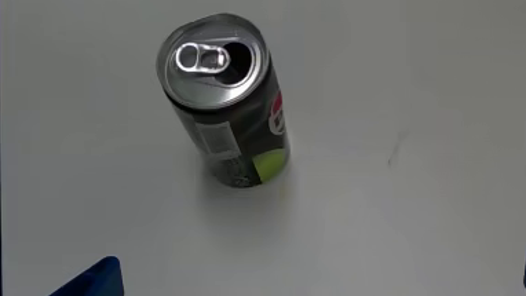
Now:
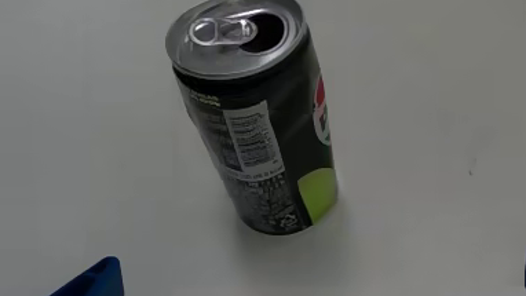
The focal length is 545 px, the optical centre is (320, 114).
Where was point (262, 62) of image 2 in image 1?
[228, 96]
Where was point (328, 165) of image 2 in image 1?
[279, 147]
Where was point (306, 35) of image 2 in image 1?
[267, 69]
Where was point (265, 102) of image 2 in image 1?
[228, 122]
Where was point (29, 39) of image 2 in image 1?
out of view
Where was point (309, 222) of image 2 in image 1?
[259, 182]
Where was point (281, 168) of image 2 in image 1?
[238, 154]
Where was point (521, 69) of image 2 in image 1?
[468, 74]
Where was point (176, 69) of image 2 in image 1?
[164, 88]
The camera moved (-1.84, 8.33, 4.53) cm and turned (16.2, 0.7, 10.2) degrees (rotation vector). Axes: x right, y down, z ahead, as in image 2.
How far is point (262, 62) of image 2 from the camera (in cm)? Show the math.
Same point in image 1: (228, 96)
Lens distortion: small
Without the rotation = (228, 96) rotated by (-16.2, -0.7, -10.2) degrees = (230, 270)
Disparity in y = 270 - 62 = 208 px
Pixels from centre = 270 - 114 = 156 px
Depth = (focal length · move down - pixels from centre · move ahead) / disparity = (545 · 8.33 - 156 · 4.53) / 208 = (4539.85 - 706.68) / 208 = 3833.17 / 208 = 18.4 cm
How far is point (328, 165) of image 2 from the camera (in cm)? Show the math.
Same point in image 1: (279, 147)
Lens distortion: small
Without the rotation = (279, 147) rotated by (-16.2, -0.7, -10.2) degrees = (291, 316)
Disparity in y = 316 - 165 = 151 px
Pixels from centre = 316 - 114 = 202 px
Depth = (focal length · move down - pixels from centre · move ahead) / disparity = (545 · 8.33 - 202 · 4.53) / 151 = (4539.85 - 915.06) / 151 = 3624.79 / 151 = 24.0 cm
